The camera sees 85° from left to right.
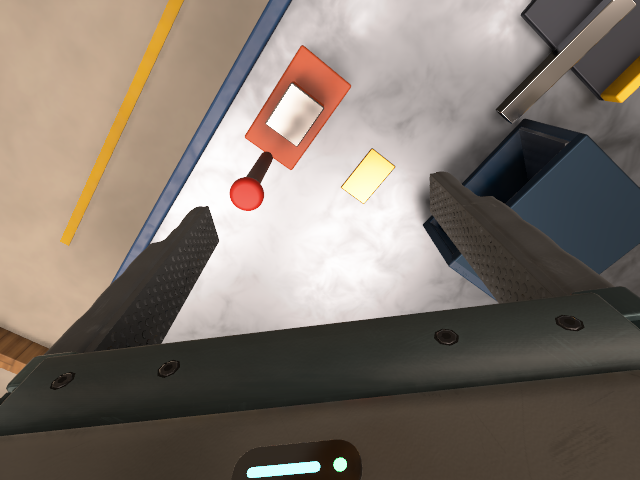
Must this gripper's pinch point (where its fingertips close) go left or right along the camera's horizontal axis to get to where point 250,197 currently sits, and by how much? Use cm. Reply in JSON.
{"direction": "left", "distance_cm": 5.2}

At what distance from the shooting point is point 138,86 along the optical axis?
50.40 inches

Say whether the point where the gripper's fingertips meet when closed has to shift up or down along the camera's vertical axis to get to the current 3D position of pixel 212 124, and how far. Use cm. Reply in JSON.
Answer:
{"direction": "up", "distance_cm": 15.1}

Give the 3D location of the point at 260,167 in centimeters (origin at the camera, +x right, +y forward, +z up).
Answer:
(-6.4, 37.4, 7.8)

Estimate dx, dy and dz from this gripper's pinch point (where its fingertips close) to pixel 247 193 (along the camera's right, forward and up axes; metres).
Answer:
(-0.054, 0.054, 0.016)

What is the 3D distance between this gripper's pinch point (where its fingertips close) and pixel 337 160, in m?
0.36

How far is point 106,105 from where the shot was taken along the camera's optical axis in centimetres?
131.5

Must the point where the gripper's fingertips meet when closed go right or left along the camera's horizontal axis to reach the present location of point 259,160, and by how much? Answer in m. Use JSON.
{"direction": "left", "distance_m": 0.069}

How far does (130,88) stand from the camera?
50.53 inches

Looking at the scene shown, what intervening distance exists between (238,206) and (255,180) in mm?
24

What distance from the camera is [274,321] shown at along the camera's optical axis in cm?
69.9

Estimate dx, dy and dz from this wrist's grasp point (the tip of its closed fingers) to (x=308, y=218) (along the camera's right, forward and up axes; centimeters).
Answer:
(-2.0, 39.1, 1.8)

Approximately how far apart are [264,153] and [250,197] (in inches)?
7.16

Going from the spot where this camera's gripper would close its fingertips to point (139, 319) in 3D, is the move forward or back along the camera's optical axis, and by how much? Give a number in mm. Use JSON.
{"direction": "back", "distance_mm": 83}

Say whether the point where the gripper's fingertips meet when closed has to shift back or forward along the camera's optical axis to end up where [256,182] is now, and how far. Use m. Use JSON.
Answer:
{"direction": "forward", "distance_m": 0.054}

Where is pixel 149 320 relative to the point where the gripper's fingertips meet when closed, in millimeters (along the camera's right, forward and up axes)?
(-63, -78, -49)

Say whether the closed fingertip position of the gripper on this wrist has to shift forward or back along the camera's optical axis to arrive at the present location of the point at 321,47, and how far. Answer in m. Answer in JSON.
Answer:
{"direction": "forward", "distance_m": 0.276}

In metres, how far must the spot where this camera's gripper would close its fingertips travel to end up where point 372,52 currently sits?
0.38

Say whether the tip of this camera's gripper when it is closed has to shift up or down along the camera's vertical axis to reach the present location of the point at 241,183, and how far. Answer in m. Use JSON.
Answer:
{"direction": "up", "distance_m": 0.023}
